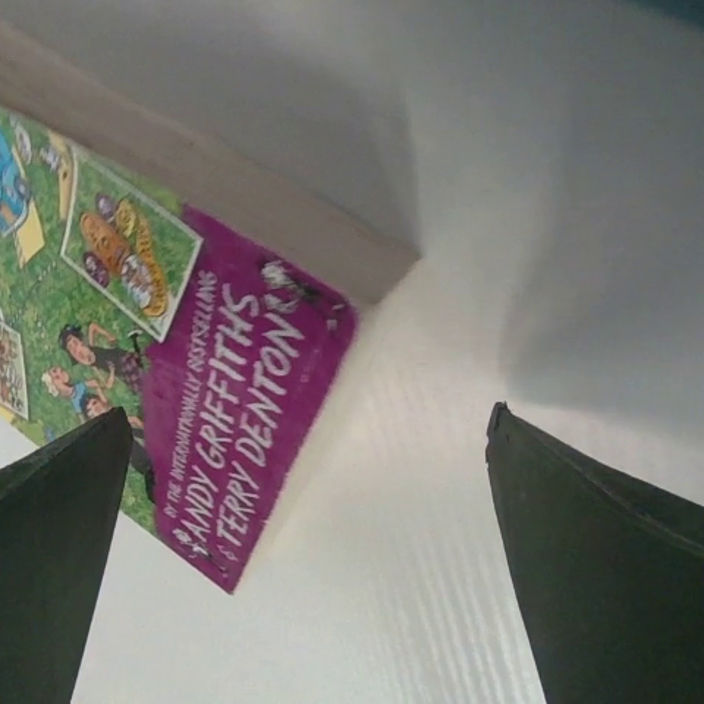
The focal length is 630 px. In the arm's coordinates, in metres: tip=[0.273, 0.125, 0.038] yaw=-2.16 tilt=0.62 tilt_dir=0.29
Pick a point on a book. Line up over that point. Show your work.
Book: at (85, 299)
Going straight down, the gripper lands at: (310, 420)
Offset right in the image ≈ -0.071 m
Offset up in the image ≈ 0.015 m
Image right, in the arm's axes = (cos(yaw), sin(yaw)) = (cos(-2.16), sin(-2.16)) = (-0.556, -0.831)
Image up, in the arm's axes = (-sin(yaw), cos(yaw)) = (0.831, -0.556)
Move = offset right * image right + offset up * image up = -0.071 * (-0.556, -0.831) + 0.015 * (0.831, -0.556) = (0.052, 0.051) m
Target = tip + move = (0.273, 0.125) + (0.052, 0.051) = (0.325, 0.176) m
Distance to move = sqrt(0.052^2 + 0.051^2) = 0.073 m
Lined up to begin with (within 0.02 m)? 0.073 >= 0.02, so no
